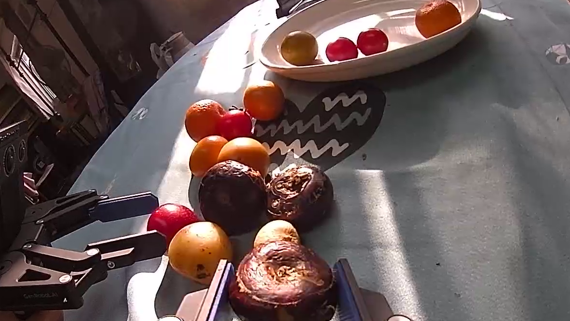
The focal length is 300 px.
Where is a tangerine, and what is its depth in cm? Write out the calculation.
Position in the image: (202, 116)
Endpoints: (193, 139), (211, 100)
Span in pixels = sqrt((211 - 193)^2 + (139 - 100)^2) = 43 px
Actual span ≈ 4.2 cm
Distance = focal length * actual span / span in pixels = 300 * 4.2 / 43 = 29.3 cm
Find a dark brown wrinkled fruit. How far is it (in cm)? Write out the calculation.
Position in the image: (283, 290)
Endpoints: (229, 286), (333, 286)
Span in pixels = 333 - 229 = 104 px
Actual span ≈ 3.8 cm
Distance = focal length * actual span / span in pixels = 300 * 3.8 / 104 = 11.0 cm
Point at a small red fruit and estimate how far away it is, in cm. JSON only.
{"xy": [342, 48], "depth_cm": 24.5}
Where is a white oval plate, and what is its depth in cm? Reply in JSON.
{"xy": [387, 7], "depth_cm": 32.6}
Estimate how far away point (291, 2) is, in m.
0.533
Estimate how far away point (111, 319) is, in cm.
19.4
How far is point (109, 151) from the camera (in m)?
0.451
